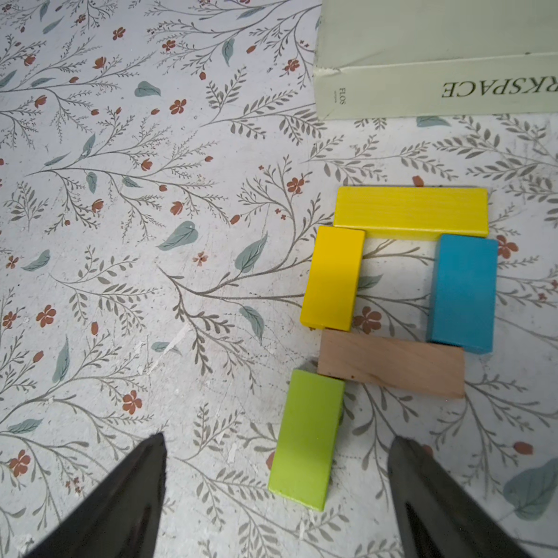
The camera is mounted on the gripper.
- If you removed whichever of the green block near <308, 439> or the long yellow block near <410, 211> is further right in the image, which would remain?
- The green block
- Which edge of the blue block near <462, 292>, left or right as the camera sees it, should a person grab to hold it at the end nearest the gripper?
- Left
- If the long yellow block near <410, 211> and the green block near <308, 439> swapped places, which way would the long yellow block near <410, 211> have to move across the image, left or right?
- Left
